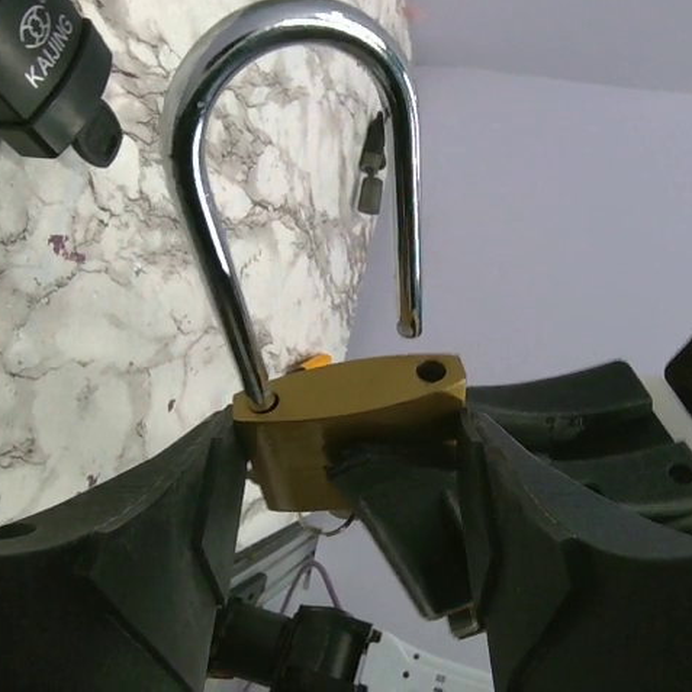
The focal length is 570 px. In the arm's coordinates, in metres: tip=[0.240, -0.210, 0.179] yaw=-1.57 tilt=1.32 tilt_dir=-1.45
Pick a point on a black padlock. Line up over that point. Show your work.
Black padlock: pixel (22, 60)
Where the gripper would land: (352, 423)
Gap right in the image: about 0.080 m, after correcting for the viewing angle (in raw pixels, the point is left of the landing spot)
Gap up in the image: about 0.057 m
Image right, in the arm's axes = (cos(yaw), sin(yaw)) = (cos(-1.57), sin(-1.57)) = (0.001, -1.000)
Image up, in the arm's axes = (-sin(yaw), cos(yaw)) = (1.000, 0.001)
Move = gap right * image right + gap up * image up = 0.080 * (0.001, -1.000) + 0.057 * (1.000, 0.001) = (0.057, -0.080) m
Goal = tip + move = (0.240, -0.210) + (0.057, -0.080) = (0.297, -0.290) m
Distance to move = sqrt(0.057^2 + (-0.080)^2) = 0.098 m
Lined up already (within 0.02 m)? 0.098 >= 0.02, so no
